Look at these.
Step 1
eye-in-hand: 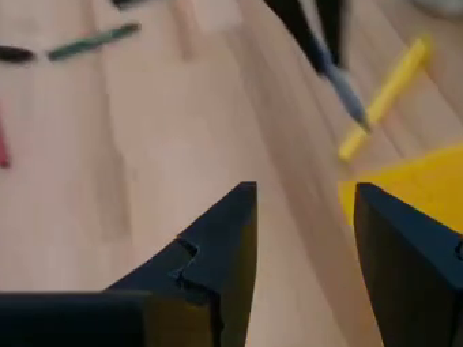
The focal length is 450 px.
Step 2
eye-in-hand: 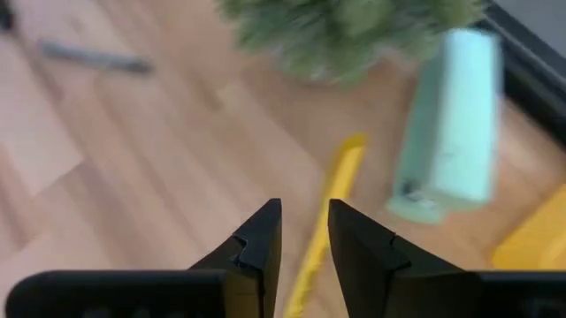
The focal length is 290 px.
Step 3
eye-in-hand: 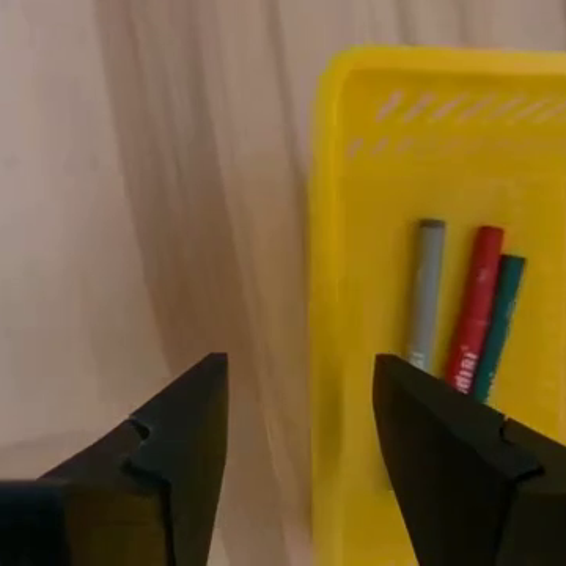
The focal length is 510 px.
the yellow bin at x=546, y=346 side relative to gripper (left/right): right
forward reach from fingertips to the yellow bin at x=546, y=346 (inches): 2.0
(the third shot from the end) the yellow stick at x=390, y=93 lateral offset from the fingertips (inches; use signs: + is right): 3.2
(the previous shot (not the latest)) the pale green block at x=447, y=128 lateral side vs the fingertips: right
